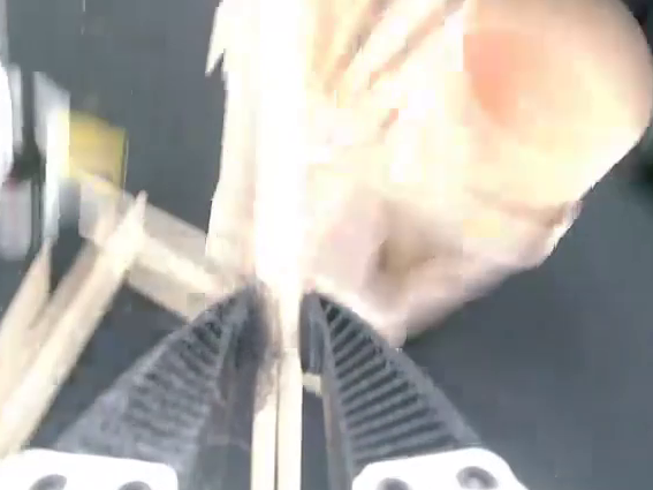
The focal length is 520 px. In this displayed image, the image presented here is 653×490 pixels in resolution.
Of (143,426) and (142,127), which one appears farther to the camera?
(142,127)

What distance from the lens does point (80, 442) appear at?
0.266ft

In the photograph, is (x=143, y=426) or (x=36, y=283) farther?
(x=36, y=283)

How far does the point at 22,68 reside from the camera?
0.364 meters

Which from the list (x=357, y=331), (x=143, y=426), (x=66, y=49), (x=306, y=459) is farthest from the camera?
(x=66, y=49)

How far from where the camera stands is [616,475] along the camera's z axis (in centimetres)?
34.1

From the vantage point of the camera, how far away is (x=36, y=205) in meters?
0.327

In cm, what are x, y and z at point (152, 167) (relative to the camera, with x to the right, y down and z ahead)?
(-12.0, -5.3, 35.5)

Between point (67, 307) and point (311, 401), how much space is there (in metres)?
0.156

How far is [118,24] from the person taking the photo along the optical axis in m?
0.398

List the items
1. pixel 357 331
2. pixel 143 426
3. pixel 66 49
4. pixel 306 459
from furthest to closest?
pixel 66 49, pixel 306 459, pixel 357 331, pixel 143 426

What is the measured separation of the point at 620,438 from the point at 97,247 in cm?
35.9

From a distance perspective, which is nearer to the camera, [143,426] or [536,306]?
[143,426]

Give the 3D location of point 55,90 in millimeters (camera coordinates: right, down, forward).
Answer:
(-191, -109, 362)

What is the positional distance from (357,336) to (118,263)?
25.1cm

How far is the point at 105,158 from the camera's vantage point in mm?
350

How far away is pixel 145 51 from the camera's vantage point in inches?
15.48

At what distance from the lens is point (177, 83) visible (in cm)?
38.7

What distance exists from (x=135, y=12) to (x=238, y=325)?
38.3 centimetres

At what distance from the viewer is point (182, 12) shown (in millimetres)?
418

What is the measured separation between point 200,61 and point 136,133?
0.270 ft

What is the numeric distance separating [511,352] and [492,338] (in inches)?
0.61

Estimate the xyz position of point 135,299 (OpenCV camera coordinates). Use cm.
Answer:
(-11.7, 3.3, 31.9)
